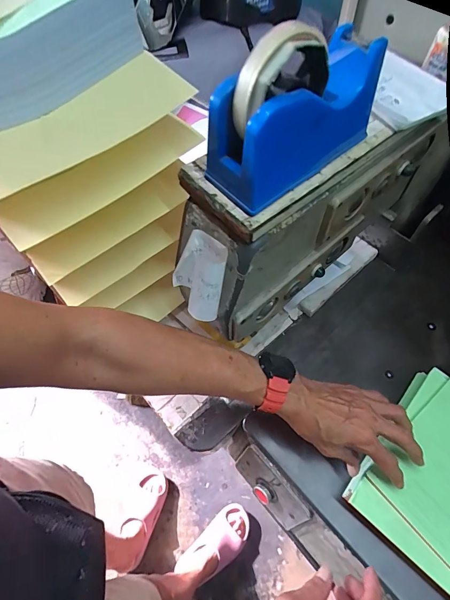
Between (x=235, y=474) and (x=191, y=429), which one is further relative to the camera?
(x=235, y=474)

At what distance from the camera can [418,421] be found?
428mm

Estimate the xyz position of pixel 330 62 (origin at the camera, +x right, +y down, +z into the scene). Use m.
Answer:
(0.082, -0.185, 0.254)

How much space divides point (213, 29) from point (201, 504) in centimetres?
144.3

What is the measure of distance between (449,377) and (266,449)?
274 millimetres

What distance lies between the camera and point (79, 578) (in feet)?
1.17

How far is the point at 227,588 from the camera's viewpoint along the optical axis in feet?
3.47

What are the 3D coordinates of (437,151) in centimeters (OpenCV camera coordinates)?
(29.7, -20.7, 45.6)

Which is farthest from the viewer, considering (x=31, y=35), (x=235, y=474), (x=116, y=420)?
(x=116, y=420)

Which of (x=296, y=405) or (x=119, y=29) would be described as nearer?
(x=119, y=29)

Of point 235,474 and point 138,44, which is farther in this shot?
point 235,474

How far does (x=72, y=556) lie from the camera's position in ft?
1.18

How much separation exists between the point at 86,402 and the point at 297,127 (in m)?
1.42

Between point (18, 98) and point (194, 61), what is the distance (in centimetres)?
69.1

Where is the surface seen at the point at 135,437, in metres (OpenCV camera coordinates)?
(-0.361, 0.552, 1.313)

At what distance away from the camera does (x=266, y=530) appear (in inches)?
44.65

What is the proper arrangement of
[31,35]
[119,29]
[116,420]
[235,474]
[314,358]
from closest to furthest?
1. [31,35]
2. [119,29]
3. [314,358]
4. [235,474]
5. [116,420]

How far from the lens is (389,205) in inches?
21.11

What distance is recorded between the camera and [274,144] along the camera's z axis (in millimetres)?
257

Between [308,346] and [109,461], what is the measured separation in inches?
43.08

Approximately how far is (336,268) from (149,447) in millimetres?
1077

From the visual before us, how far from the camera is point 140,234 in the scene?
372mm

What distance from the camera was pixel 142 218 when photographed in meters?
0.36
